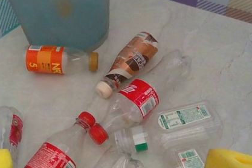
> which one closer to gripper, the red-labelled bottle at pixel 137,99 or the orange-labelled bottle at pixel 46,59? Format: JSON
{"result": "red-labelled bottle"}
